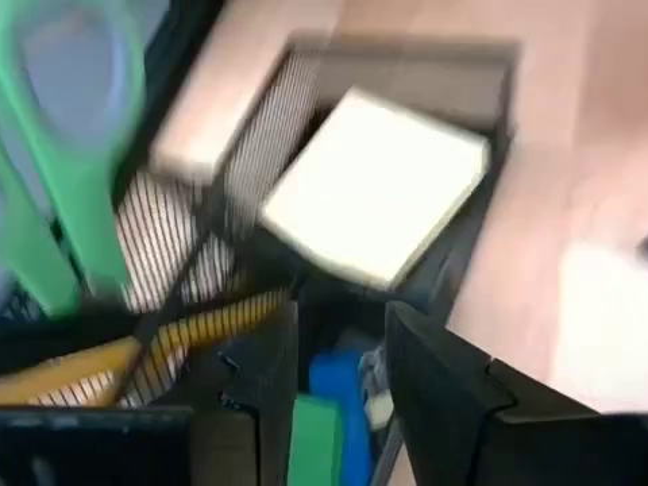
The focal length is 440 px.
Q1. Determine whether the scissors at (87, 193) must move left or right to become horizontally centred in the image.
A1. right

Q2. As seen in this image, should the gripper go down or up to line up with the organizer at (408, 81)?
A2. up

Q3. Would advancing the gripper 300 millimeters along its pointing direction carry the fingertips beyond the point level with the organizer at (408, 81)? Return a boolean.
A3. true

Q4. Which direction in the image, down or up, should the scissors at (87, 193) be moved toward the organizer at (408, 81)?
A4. up

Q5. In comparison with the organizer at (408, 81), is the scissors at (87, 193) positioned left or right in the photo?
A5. left

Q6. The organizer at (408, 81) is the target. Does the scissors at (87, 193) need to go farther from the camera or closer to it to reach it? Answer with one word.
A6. farther

